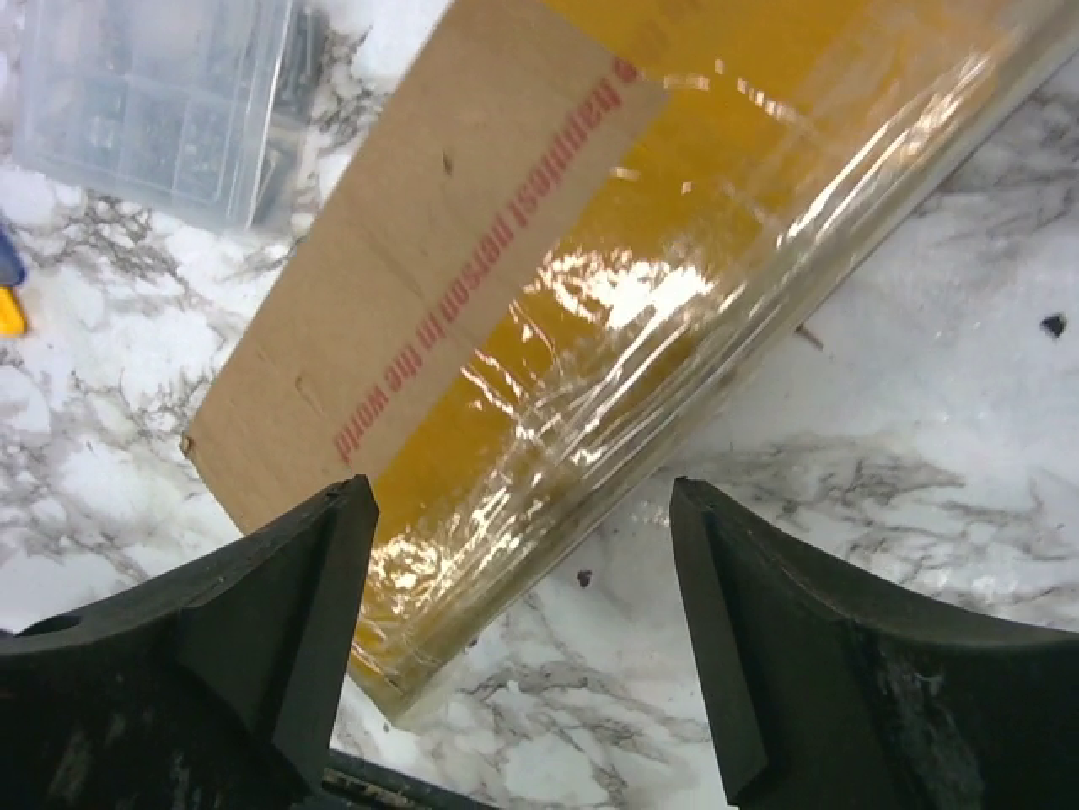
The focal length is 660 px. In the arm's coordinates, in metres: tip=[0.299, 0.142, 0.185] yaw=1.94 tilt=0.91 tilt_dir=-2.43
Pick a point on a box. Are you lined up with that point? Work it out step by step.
Box: pixel (601, 198)
Spot straight below the gripper: (574, 476)
Offset right in the picture ≈ 0.011 m
Offset up in the picture ≈ 0.071 m
Picture right, in the arm's axes = (cos(yaw), sin(yaw)) = (cos(1.94), sin(1.94)) = (-0.361, 0.933)
Picture up, in the arm's axes = (-sin(yaw), cos(yaw)) = (-0.933, -0.361)
Move = offset right × picture right + offset up × picture up = 0.011 × (-0.361, 0.933) + 0.071 × (-0.933, -0.361) = (-0.070, -0.015) m
Target = tip + move = (0.299, 0.142) + (-0.070, -0.015) = (0.229, 0.127) m
Length of the move = √((-0.070)² + (-0.015)²) = 0.072 m
Lined up (within 0.02 m)? 0.072 ≥ 0.02, so no
